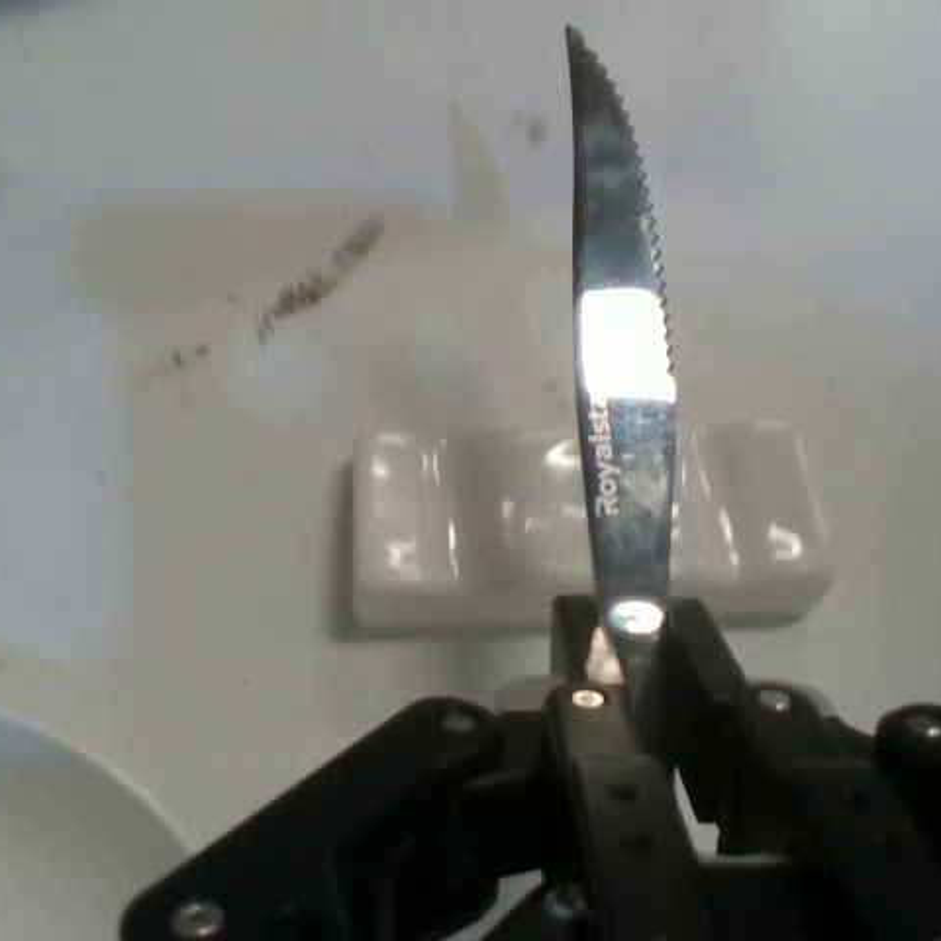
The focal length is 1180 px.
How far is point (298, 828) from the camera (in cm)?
11.6
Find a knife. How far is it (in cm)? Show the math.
Pixel: (626, 391)
Edges: (577, 367), (670, 364)
Size in pixels = sqrt((670 - 577)^2 + (367 - 364)^2) = 93 px
Physical size: about 1.4 cm
Distance = focal length * physical size / size in pixels = 1180 * 1.4 / 93 = 17.8 cm
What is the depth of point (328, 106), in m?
0.329
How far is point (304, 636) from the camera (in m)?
0.268
